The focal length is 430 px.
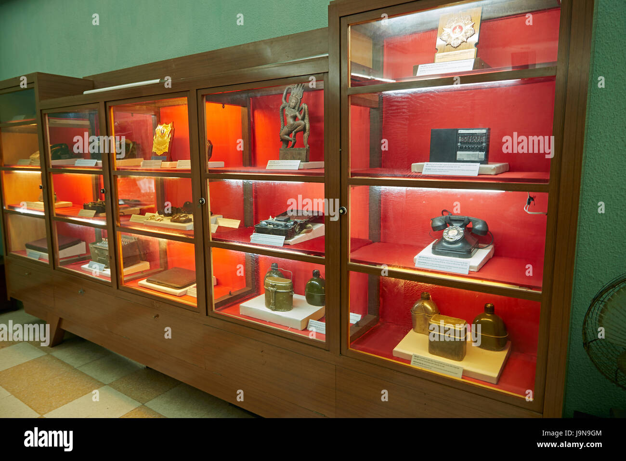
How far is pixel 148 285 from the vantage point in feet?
10.0

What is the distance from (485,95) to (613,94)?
54cm

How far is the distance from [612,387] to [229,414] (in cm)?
211

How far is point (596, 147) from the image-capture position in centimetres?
194

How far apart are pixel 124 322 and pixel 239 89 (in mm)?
1922

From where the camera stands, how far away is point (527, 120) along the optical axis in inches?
72.6

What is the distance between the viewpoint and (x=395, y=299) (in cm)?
221

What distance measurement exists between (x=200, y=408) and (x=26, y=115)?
9.69 ft

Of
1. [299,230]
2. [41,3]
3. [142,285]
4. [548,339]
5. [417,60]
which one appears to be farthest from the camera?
[41,3]

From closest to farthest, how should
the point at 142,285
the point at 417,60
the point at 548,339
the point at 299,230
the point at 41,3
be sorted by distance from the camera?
the point at 548,339 < the point at 417,60 < the point at 299,230 < the point at 142,285 < the point at 41,3

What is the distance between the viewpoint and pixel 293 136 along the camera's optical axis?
234cm

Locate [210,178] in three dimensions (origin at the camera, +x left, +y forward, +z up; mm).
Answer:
(597, 2506, 305)

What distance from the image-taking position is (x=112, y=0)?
3.78 metres

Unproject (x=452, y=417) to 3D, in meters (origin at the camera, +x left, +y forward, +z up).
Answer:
(-0.58, 1.80, -0.78)

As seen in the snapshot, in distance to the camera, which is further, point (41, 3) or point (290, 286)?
point (41, 3)

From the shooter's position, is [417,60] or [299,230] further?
[299,230]

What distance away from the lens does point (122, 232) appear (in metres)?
3.14

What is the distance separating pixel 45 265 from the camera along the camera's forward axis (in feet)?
12.4

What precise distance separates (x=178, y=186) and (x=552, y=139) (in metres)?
2.32

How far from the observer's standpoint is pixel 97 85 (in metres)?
3.87

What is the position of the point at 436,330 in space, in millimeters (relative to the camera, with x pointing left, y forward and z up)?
(-565, 1956, -453)

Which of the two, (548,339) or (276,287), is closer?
(548,339)
